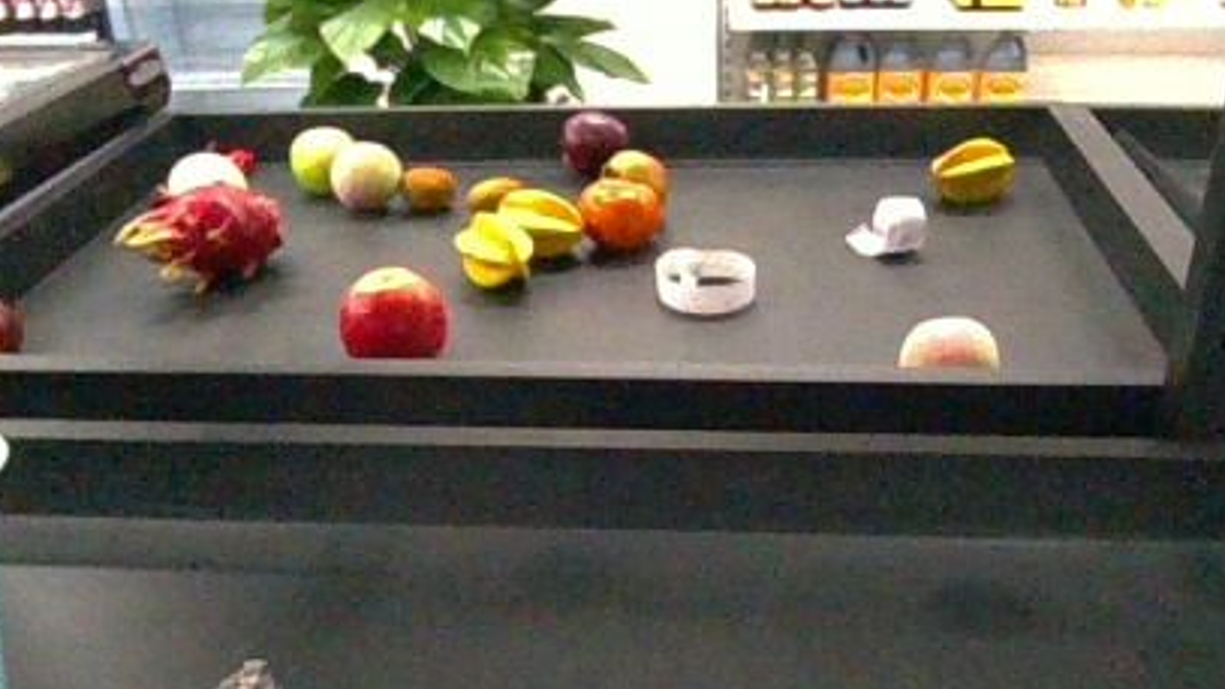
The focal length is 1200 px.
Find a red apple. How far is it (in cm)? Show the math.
Pixel: (395, 305)
Endpoints: (341, 312), (446, 312)
Size in pixels = 446 − 341 = 105 px
Real size ≈ 9.1 cm
Distance = focal length × real size ÷ size in pixels = 1200 × 9.1 ÷ 105 = 104.0 cm
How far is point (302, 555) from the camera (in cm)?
83.8
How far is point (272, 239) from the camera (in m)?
1.269
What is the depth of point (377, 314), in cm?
104.3
